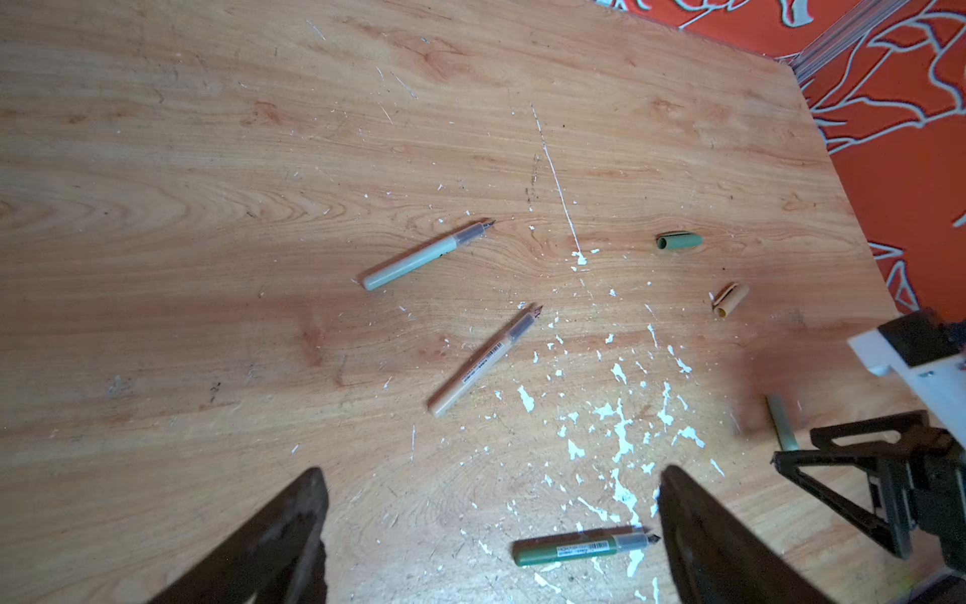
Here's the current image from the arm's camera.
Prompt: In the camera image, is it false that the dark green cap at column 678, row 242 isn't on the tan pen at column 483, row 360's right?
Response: Yes

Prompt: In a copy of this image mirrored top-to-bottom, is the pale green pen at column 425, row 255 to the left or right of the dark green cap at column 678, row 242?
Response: Left

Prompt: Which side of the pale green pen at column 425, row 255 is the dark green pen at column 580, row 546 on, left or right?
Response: Right

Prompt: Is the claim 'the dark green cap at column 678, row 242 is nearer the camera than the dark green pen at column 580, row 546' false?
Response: Yes

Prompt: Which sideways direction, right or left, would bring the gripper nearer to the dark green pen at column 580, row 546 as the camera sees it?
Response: Right

